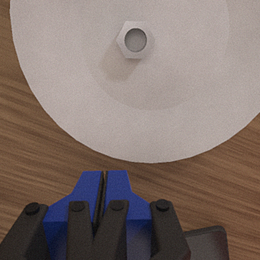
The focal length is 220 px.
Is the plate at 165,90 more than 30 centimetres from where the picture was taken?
No
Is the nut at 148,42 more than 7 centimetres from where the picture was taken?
Yes
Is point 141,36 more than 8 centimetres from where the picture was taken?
Yes
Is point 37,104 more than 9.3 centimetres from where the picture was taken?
Yes
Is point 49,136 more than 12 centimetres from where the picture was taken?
Yes
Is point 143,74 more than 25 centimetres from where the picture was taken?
No
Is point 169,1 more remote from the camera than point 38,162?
No
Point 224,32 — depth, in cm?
17.5 centimetres
